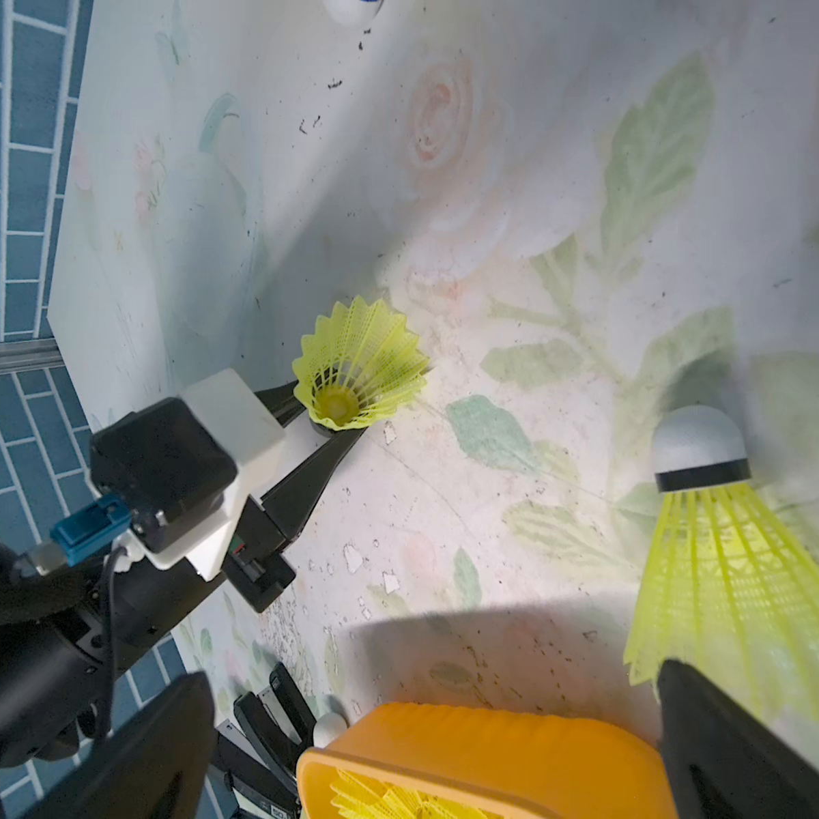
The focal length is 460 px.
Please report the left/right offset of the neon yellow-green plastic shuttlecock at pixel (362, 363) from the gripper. Close to 3 cm to the left.
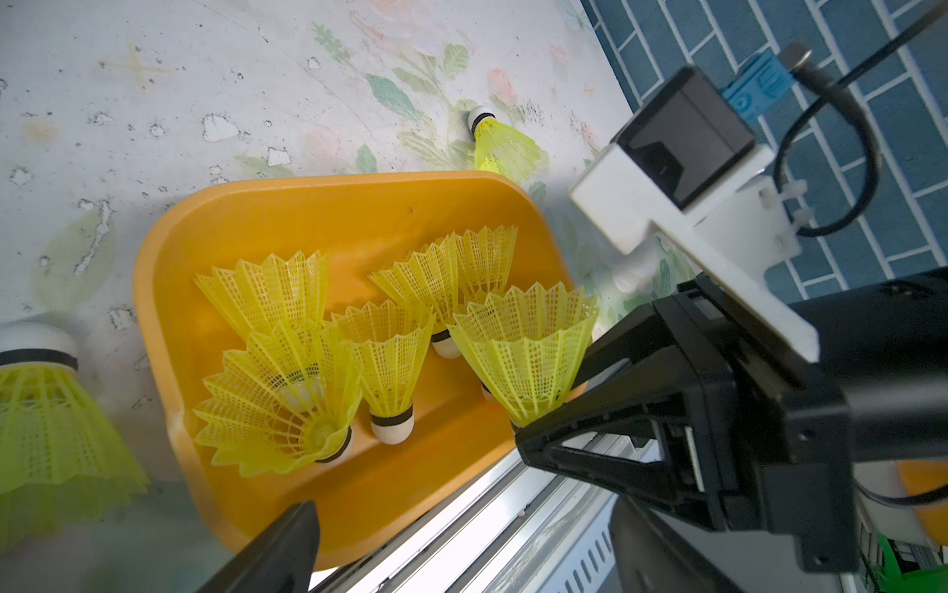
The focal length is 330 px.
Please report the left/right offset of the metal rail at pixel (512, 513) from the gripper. Close to 4 cm to the right.
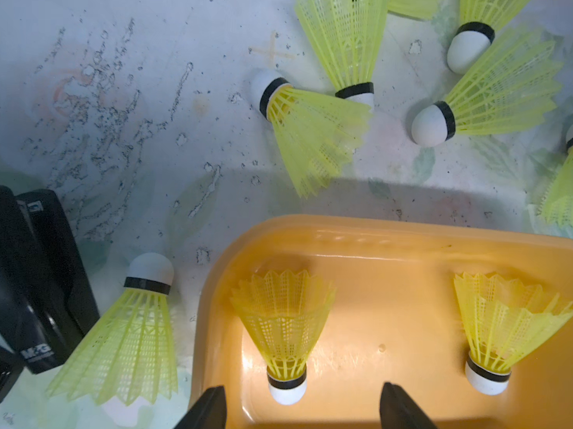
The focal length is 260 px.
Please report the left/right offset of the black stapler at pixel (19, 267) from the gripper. Close to 15 cm to the left.
